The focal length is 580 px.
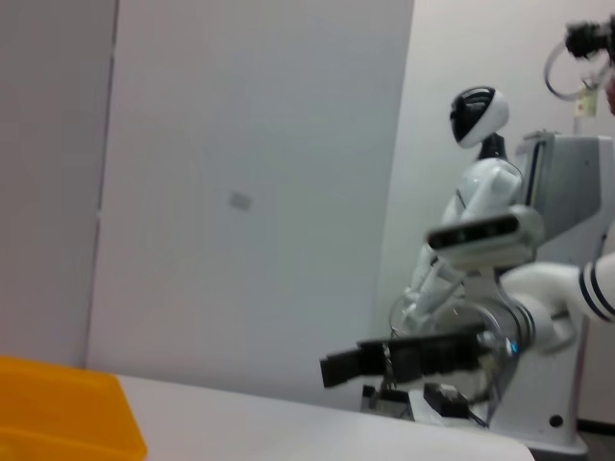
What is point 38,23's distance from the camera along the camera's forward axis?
0.650m

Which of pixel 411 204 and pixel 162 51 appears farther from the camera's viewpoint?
pixel 411 204

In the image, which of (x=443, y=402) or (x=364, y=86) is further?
(x=443, y=402)

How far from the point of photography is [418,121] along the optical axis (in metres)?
2.550

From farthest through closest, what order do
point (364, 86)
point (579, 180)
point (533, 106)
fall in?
point (533, 106), point (579, 180), point (364, 86)

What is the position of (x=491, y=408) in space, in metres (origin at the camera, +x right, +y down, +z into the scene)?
(0.666, 0.614, 2.065)

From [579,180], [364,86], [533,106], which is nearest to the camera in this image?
[364,86]

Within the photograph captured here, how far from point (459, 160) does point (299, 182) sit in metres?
1.887

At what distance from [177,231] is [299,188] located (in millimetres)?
184

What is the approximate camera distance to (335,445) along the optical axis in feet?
2.217

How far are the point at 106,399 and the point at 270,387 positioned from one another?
0.373 metres

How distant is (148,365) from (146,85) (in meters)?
0.396

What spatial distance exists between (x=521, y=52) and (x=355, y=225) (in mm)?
2022

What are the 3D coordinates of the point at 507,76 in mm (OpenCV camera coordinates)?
(875, -666, 2499)

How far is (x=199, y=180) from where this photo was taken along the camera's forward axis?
2.694 ft

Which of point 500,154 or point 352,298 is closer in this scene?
point 352,298

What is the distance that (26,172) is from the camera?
65.8 centimetres

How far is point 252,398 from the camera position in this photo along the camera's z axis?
2.586 feet

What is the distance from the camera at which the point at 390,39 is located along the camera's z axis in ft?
2.590

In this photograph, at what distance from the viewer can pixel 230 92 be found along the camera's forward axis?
0.810 m

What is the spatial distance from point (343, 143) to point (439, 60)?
190.1cm

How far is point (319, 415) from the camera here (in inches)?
29.66

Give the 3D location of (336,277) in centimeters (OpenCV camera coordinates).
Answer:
(5.0, 6.1, 81.5)
